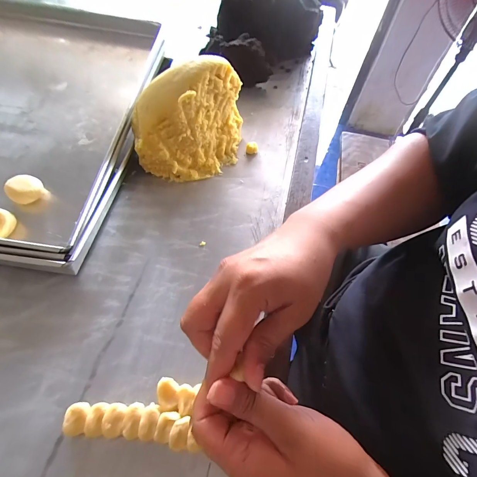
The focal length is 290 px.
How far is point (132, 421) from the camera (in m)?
0.248
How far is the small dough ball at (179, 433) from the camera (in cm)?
25.3
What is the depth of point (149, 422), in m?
0.247
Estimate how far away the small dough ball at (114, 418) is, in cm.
25.3
